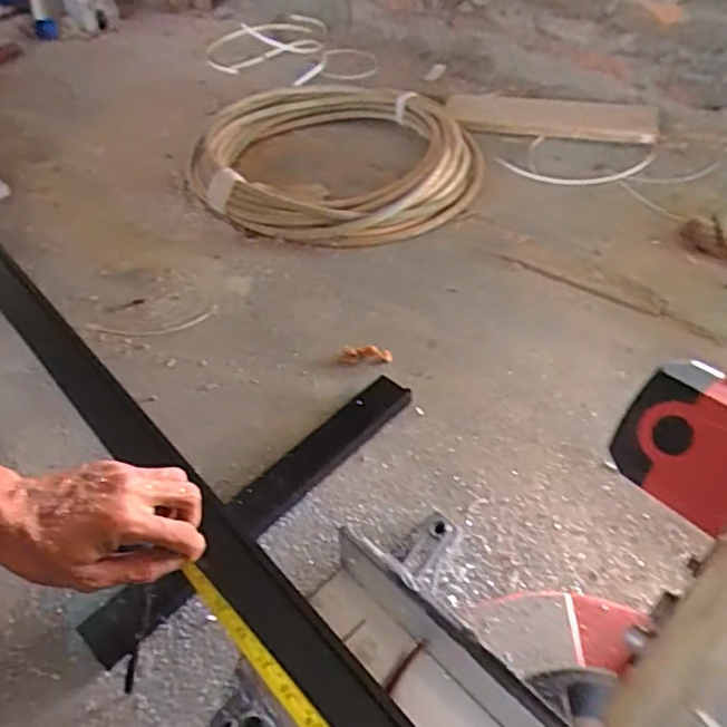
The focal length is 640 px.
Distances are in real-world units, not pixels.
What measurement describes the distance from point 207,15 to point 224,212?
2.430 ft

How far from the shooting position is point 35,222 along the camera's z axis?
37.70 inches

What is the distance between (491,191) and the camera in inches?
36.75

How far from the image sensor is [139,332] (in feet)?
2.637

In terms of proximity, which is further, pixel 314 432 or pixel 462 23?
pixel 462 23

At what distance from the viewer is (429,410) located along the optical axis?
2.239 feet

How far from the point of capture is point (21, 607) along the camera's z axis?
55.6 cm

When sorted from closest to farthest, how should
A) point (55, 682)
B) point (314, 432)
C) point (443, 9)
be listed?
1. point (55, 682)
2. point (314, 432)
3. point (443, 9)

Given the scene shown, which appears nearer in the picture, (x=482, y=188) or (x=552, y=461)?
(x=552, y=461)

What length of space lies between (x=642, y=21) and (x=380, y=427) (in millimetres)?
807

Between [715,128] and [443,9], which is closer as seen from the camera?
[715,128]

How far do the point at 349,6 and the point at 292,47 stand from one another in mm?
171

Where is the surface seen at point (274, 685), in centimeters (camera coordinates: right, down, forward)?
(-5.8, 20.9, 41.4)

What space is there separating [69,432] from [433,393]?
0.398 m

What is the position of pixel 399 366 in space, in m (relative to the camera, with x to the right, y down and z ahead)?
(0.041, 0.003, 0.724)

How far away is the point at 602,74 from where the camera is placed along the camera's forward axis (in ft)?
3.449

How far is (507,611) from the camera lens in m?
0.463

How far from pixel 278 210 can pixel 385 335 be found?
0.266 m

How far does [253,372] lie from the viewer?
2.421 feet

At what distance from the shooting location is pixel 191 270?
0.869m

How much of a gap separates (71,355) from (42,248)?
0.371 m

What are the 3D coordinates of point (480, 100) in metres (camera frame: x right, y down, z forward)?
(0.205, -0.463, 1.125)

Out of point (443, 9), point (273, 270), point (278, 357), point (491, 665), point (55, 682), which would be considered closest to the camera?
point (491, 665)
